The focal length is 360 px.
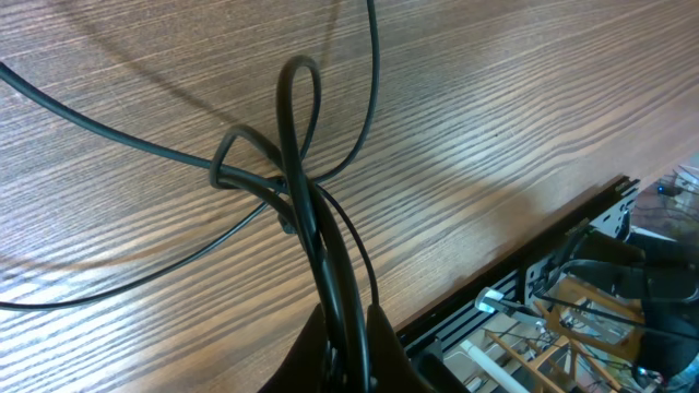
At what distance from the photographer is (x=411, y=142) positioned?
11.01 inches

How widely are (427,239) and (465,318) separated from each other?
0.12 meters

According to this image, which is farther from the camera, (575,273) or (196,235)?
(575,273)

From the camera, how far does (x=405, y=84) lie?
0.844 ft

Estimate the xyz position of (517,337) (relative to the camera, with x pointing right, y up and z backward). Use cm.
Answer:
(108.8, -91.7, -229.8)

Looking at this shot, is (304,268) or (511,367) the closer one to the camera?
(304,268)

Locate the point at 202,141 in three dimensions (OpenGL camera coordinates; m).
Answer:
(-0.085, 0.032, -0.203)

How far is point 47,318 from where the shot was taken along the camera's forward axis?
19.6 cm

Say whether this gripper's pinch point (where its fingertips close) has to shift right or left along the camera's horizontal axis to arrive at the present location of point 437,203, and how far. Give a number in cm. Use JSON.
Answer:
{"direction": "right", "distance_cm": 8.0}

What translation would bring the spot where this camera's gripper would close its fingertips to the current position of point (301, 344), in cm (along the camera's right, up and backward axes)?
(-0.9, 0.5, 2.6)

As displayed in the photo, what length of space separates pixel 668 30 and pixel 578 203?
222mm

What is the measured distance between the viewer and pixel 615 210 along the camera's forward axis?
457 millimetres

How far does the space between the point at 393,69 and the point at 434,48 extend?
0.124ft

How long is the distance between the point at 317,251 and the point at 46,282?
189 mm

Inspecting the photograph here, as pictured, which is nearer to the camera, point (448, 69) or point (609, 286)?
point (448, 69)

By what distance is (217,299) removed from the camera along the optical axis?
0.807 feet

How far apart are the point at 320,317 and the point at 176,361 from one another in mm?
221

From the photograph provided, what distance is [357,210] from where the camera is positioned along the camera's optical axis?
27.8 centimetres

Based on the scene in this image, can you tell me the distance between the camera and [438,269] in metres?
0.36

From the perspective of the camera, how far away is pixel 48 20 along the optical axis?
153mm

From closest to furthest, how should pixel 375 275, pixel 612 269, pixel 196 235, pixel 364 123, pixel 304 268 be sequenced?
pixel 196 235, pixel 364 123, pixel 304 268, pixel 375 275, pixel 612 269

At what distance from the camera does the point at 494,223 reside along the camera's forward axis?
1.240 feet

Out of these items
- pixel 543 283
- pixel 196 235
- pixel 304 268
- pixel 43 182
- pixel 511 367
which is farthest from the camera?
pixel 511 367

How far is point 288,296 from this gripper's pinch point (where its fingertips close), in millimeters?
192

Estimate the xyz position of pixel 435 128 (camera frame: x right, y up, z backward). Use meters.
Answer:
(0.068, 0.056, -0.287)

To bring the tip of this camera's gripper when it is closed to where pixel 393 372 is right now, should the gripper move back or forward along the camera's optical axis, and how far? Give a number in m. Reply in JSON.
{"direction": "back", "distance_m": 0.035}

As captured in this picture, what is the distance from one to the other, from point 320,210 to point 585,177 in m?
0.46
